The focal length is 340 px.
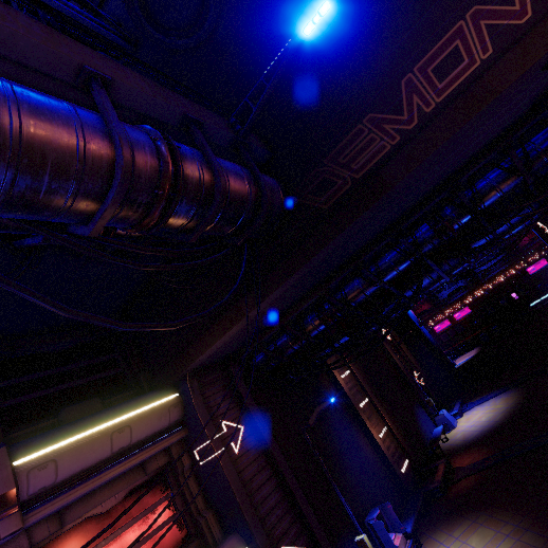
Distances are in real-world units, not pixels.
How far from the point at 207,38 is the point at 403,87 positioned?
7349 mm

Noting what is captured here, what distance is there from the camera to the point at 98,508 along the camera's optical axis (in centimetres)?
930

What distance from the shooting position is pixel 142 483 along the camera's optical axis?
1042 cm

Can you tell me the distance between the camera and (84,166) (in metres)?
4.44

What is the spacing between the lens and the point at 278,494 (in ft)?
38.0

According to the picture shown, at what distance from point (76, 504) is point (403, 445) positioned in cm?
1528

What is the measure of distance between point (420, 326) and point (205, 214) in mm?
35999

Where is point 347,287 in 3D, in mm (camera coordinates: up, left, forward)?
(-419, -2632, 12016)

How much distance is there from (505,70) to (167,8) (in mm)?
8805

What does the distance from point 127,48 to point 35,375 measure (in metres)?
12.4

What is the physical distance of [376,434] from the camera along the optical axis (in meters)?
17.1

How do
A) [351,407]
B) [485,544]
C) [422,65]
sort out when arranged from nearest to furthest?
[422,65] → [485,544] → [351,407]

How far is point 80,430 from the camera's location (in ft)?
29.7

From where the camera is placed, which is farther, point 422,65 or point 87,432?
point 87,432

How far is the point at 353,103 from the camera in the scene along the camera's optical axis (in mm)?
7673

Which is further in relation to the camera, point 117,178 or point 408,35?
point 408,35

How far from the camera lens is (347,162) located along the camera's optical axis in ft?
25.4

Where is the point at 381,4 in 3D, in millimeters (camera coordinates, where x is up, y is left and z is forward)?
(6211, -2477, 7310)

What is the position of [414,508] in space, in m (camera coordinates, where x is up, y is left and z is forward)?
(-9.46, -5.73, 14.32)

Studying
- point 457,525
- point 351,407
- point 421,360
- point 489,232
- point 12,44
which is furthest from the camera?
point 421,360

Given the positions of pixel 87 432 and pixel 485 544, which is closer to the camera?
pixel 87 432

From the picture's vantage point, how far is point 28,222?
4.88m

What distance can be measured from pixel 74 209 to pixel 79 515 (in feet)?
27.1
